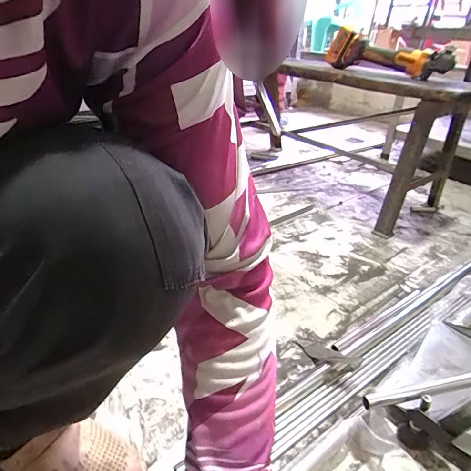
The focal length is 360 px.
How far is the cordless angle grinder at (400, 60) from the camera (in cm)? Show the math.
Edges: (330, 45), (452, 68)
Actual size ~ 37.8 cm
Apparent size = sqrt((452 - 330)**2 + (68 - 45)**2) = 124 px
Distance from the camera = focal length * actual size / apparent size = 360 * 37.8 / 124 = 109.7 cm
